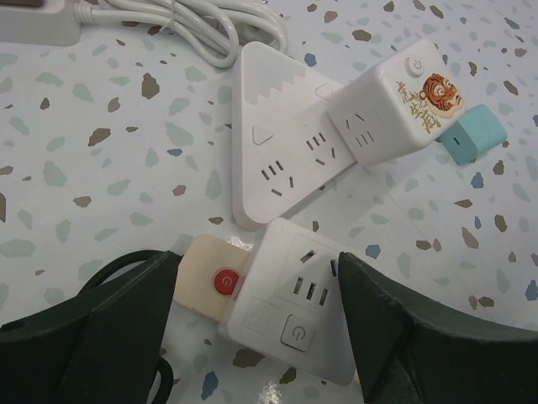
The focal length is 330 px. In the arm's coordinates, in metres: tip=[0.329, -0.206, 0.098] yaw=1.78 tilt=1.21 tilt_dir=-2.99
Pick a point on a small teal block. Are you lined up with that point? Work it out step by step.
Small teal block: pixel (472, 140)
Where the gripper would land if it went straight down: (256, 258)
Offset right in the image ≈ 0.192 m
Offset up in the image ≈ 0.123 m
Image right, in the arm's axes = (cos(yaw), sin(yaw)) = (cos(1.78), sin(1.78)) = (-0.208, 0.978)
Image up, in the arm's axes = (-sin(yaw), cos(yaw)) = (-0.978, -0.208)
Move = offset right * image right + offset up * image up = 0.192 * (-0.208, 0.978) + 0.123 * (-0.978, -0.208) = (-0.160, 0.162) m
Goal = tip + move = (0.329, -0.206) + (-0.160, 0.162) = (0.169, -0.044) m
Distance to move = sqrt((-0.160)^2 + 0.162^2) = 0.228 m
Lined up (within 0.02 m)? 0.228 >= 0.02, so no
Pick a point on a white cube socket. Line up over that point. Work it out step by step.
White cube socket: pixel (294, 307)
Where the gripper would land if it went straight down: (256, 258)
Offset right in the image ≈ 0.017 m
Offset up in the image ≈ -0.021 m
Image right, in the arm's axes = (cos(yaw), sin(yaw)) = (cos(1.78), sin(1.78)) = (-0.208, 0.978)
Image up, in the arm's axes = (-sin(yaw), cos(yaw)) = (-0.978, -0.208)
Move = offset right * image right + offset up * image up = 0.017 * (-0.208, 0.978) + (-0.021) * (-0.978, -0.208) = (0.017, 0.021) m
Goal = tip + move = (0.329, -0.206) + (0.017, 0.021) = (0.346, -0.185) m
Distance to move = sqrt(0.017^2 + 0.021^2) = 0.027 m
Lined up to begin with (within 0.02 m)? 0.027 >= 0.02, so no
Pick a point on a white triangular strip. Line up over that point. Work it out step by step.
White triangular strip: pixel (273, 151)
Where the gripper would land if it went straight down: (256, 258)
Offset right in the image ≈ 0.016 m
Offset up in the image ≈ 0.085 m
Image right, in the arm's axes = (cos(yaw), sin(yaw)) = (cos(1.78), sin(1.78)) = (-0.208, 0.978)
Image up, in the arm's axes = (-sin(yaw), cos(yaw)) = (-0.978, -0.208)
Move = offset right * image right + offset up * image up = 0.016 * (-0.208, 0.978) + 0.085 * (-0.978, -0.208) = (-0.086, -0.002) m
Goal = tip + move = (0.329, -0.206) + (-0.086, -0.002) = (0.243, -0.208) m
Distance to move = sqrt((-0.086)^2 + (-0.002)^2) = 0.086 m
Lined up to begin with (within 0.02 m)? 0.086 >= 0.02, so no
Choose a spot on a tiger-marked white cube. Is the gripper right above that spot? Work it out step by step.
Tiger-marked white cube: pixel (395, 101)
Where the gripper would land if it went straight down: (256, 258)
Offset right in the image ≈ 0.077 m
Offset up in the image ≈ 0.091 m
Image right, in the arm's axes = (cos(yaw), sin(yaw)) = (cos(1.78), sin(1.78)) = (-0.208, 0.978)
Image up, in the arm's axes = (-sin(yaw), cos(yaw)) = (-0.978, -0.208)
Move = offset right * image right + offset up * image up = 0.077 * (-0.208, 0.978) + 0.091 * (-0.978, -0.208) = (-0.105, 0.056) m
Goal = tip + move = (0.329, -0.206) + (-0.105, 0.056) = (0.224, -0.150) m
Distance to move = sqrt((-0.105)^2 + 0.056^2) = 0.119 m
Lined up (within 0.02 m)? 0.119 >= 0.02, so no
